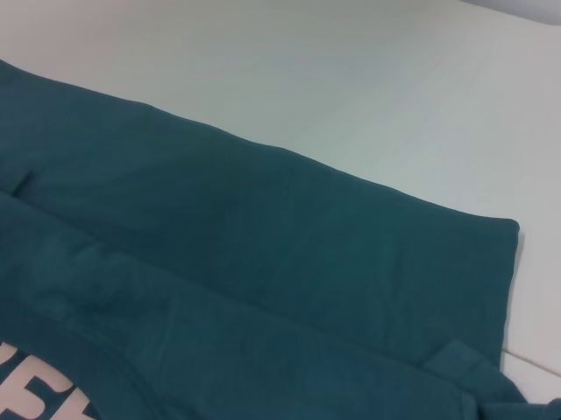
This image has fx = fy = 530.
viewer distance to point <456, 166>: 47.9 centimetres
depth at point <67, 318>: 33.8 centimetres
point <219, 277> camera depth: 37.0 centimetres
point <441, 222> → point <67, 318> length: 28.2 centimetres
lens-to-point <500, 383> distance: 32.1 centimetres
distant one of point <280, 113>, point <441, 222>: point <280, 113>
